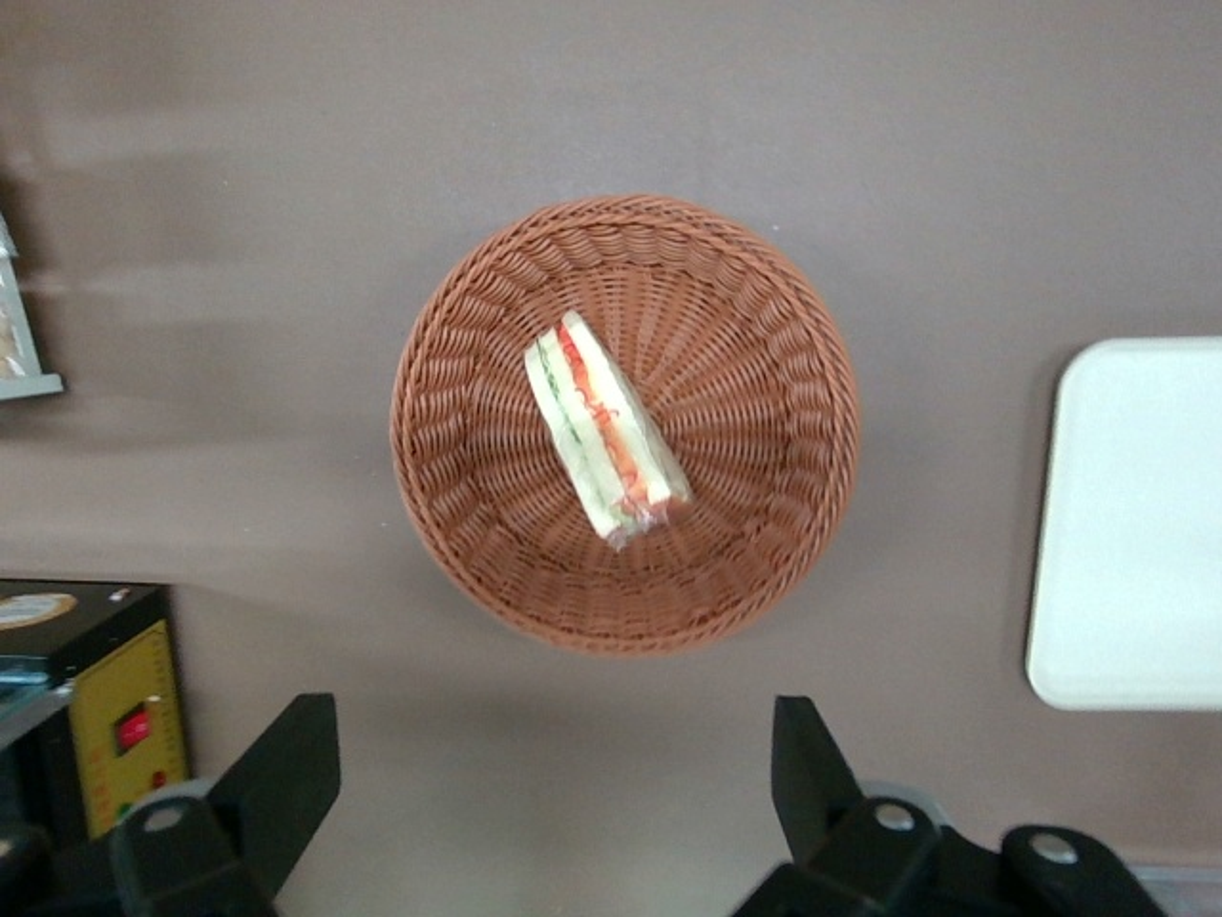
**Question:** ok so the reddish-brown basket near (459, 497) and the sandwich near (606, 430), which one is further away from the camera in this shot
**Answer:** The reddish-brown basket.

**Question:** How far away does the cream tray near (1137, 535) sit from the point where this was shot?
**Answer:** 51.5 centimetres.

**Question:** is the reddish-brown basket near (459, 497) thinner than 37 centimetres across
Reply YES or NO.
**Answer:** YES.

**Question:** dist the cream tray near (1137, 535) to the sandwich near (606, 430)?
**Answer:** 38.9 centimetres.

